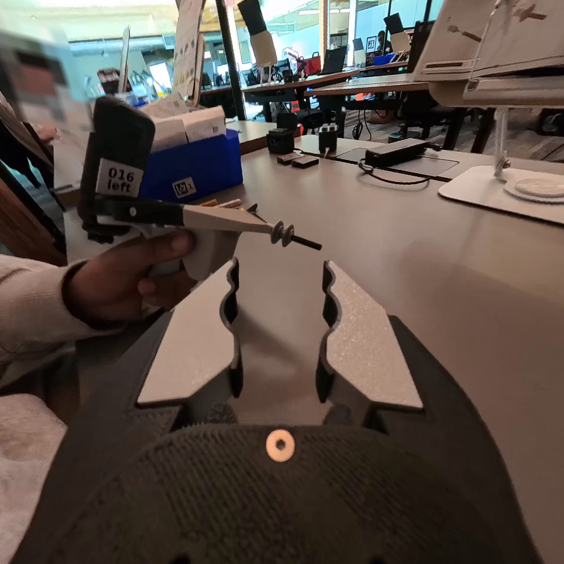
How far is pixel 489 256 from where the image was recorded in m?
0.27

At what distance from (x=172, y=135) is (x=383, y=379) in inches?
19.59

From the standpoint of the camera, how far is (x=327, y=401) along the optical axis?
17.1cm

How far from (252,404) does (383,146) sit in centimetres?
61.3

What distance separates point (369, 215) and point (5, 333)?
43.2cm

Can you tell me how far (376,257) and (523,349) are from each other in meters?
0.15

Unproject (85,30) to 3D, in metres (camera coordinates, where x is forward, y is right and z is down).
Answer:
(4.067, -3.375, -4.324)

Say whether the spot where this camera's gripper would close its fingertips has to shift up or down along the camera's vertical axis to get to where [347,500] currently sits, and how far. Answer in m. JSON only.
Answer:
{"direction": "down", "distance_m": 0.054}

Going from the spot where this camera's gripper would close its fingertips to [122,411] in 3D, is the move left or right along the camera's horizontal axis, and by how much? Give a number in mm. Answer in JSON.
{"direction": "left", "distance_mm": 40}

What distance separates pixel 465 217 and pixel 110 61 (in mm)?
6481

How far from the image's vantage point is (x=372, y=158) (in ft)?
1.74

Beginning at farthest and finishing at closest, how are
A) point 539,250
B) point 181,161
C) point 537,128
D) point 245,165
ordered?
point 537,128
point 245,165
point 181,161
point 539,250

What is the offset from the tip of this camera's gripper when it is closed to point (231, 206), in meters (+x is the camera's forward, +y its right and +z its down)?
(0.291, -0.095, -0.128)

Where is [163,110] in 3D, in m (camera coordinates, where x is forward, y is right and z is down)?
(0.548, -0.275, -0.398)

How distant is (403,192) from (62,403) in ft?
1.71

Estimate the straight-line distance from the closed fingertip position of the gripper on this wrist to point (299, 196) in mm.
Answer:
332

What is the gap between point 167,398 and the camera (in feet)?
0.20

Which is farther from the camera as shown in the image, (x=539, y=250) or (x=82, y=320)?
(x=539, y=250)

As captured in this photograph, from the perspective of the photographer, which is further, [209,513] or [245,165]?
[245,165]

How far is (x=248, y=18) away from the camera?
212.1 centimetres

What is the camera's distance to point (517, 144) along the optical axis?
2485 millimetres

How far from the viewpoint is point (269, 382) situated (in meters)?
0.19

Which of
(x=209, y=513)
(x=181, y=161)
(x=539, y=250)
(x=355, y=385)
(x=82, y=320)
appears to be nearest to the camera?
(x=209, y=513)

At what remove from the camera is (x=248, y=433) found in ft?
0.17

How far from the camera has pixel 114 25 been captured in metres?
4.19

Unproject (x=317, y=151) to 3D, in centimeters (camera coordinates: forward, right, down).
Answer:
(66.7, 9.9, -36.7)

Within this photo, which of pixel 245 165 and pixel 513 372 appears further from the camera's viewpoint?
pixel 245 165
